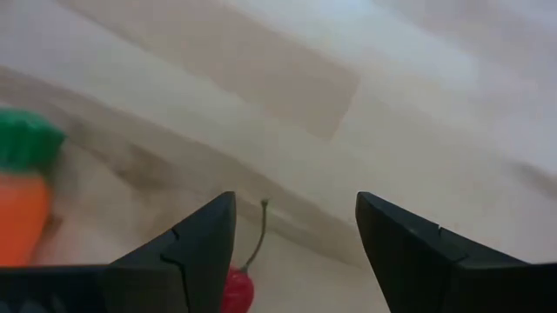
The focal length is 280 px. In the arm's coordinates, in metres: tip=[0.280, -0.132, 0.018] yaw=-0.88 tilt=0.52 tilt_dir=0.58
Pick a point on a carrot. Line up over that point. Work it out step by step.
Carrot: at (25, 204)
Spot straight below the gripper: (292, 203)
Error right in the image ≈ -0.109 m
Error up in the image ≈ -0.001 m
Image right, in the arm's axes = (cos(yaw), sin(yaw)) = (cos(-0.88), sin(-0.88)) = (0.637, -0.771)
Image up, in the arm's axes = (-sin(yaw), cos(yaw)) = (0.771, 0.637)
Move = error right × image right + error up × image up = -0.109 × (0.637, -0.771) + (-0.001) × (0.771, 0.637) = (-0.070, 0.083) m
Target = tip + move = (0.280, -0.132) + (-0.070, 0.083) = (0.210, -0.049) m
Length of the move = √((-0.070)² + 0.083²) = 0.109 m
Lined up already (within 0.02 m)? 0.109 ≥ 0.02, so no
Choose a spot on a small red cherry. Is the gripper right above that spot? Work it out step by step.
Small red cherry: at (236, 287)
Spot straight below the gripper: (292, 203)
Error right in the image ≈ -0.028 m
Error up in the image ≈ -0.038 m
Image right, in the arm's axes = (cos(yaw), sin(yaw)) = (cos(-0.88), sin(-0.88)) = (0.637, -0.771)
Image up, in the arm's axes = (-sin(yaw), cos(yaw)) = (0.771, 0.637)
Move = error right × image right + error up × image up = -0.028 × (0.637, -0.771) + (-0.038) × (0.771, 0.637) = (-0.047, -0.003) m
Target = tip + move = (0.280, -0.132) + (-0.047, -0.003) = (0.233, -0.135) m
Length of the move = √((-0.047)² + (-0.003)²) = 0.047 m
Lined up (within 0.02 m)? 0.047 ≥ 0.02, so no
